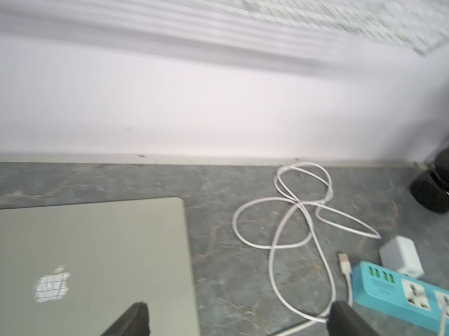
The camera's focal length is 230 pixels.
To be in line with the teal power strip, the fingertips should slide 21.7 cm right.
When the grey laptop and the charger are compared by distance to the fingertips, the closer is the grey laptop.
